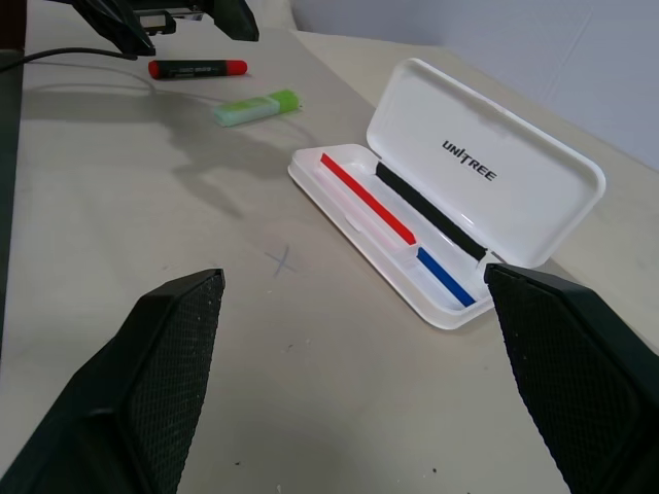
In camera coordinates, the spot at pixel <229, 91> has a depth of 464 millimetres.
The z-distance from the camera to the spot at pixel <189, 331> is 79 millimetres.
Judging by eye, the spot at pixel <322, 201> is 330 millimetres from the camera.
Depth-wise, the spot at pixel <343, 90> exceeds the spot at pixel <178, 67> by 111 millimetres.
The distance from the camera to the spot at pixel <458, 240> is 340 millimetres.
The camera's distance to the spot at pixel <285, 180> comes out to 357 millimetres.
